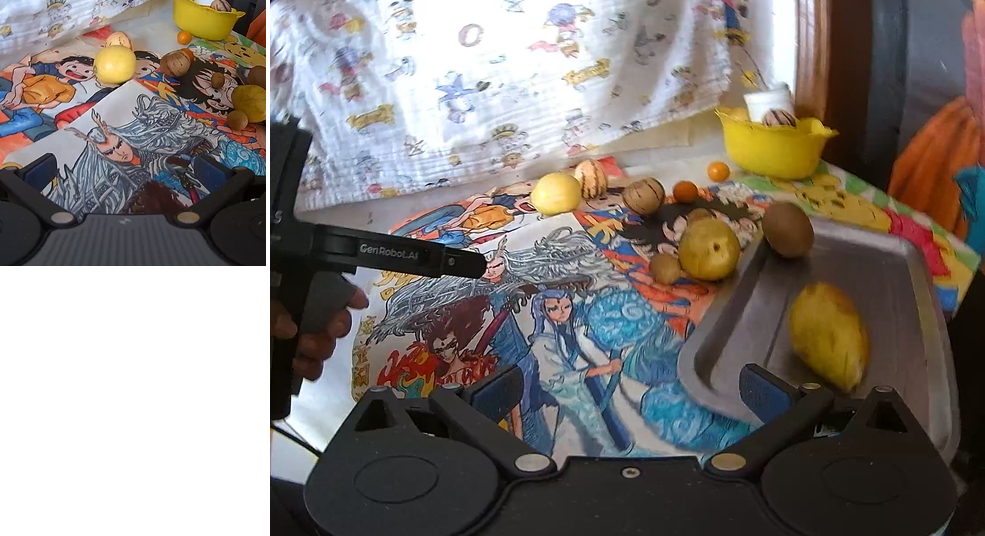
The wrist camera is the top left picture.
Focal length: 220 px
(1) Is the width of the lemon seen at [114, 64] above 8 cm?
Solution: No
